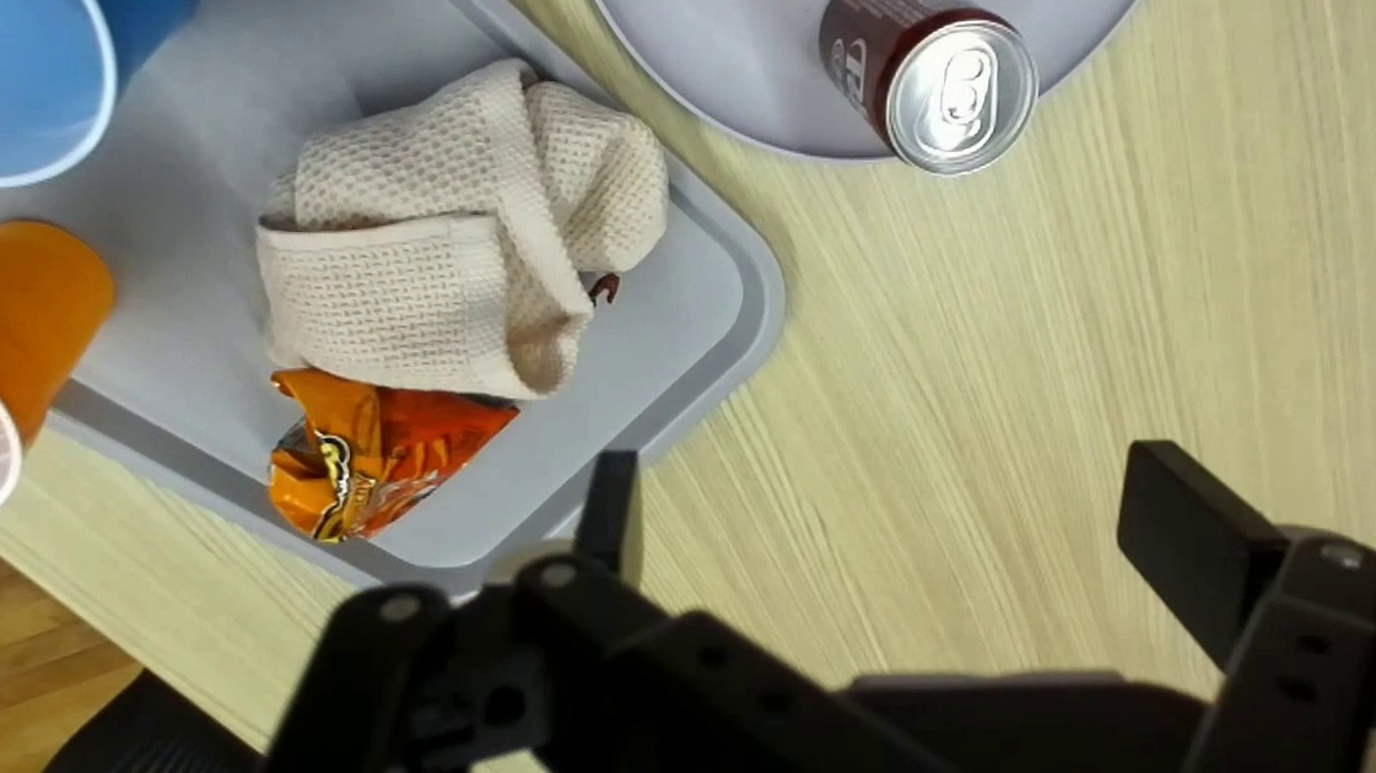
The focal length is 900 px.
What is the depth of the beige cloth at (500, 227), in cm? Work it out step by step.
Real size ≈ 15.7 cm
Edge pixels: (269, 206), (654, 242)
Apparent size = sqrt((654 - 269)^2 + (242 - 206)^2) = 387 px
Distance = focal length * real size / apparent size = 900 * 15.7 / 387 = 36.5 cm
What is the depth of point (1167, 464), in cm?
14.4
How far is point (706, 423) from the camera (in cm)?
50.0
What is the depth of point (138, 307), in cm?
42.3
